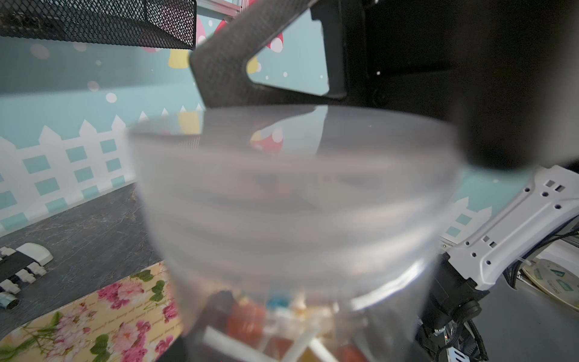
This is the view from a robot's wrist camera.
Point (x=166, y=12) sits 40.0 cm from the camera.
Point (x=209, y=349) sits 5.8 cm from the camera.
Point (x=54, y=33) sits 25.1 cm from the camera.
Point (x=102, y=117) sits 46.8 cm from the camera.
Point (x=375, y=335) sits 7.5 cm from the camera.
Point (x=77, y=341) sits 27.6 cm from the camera.
